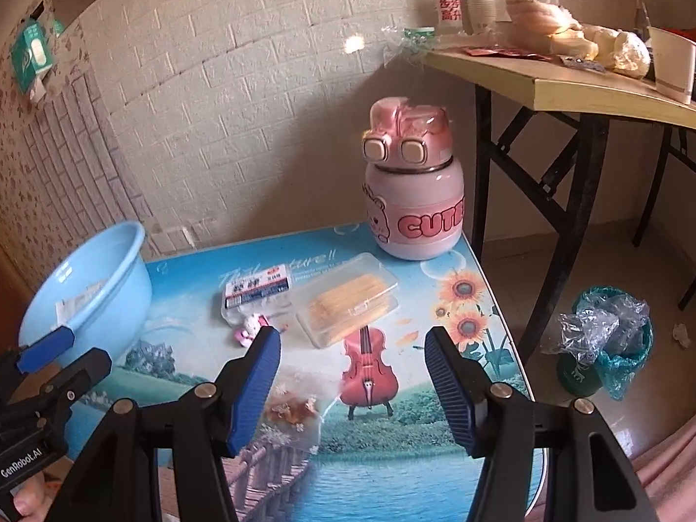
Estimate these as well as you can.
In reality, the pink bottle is 0.096 meters wide.
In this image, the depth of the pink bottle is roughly 0.263 meters.
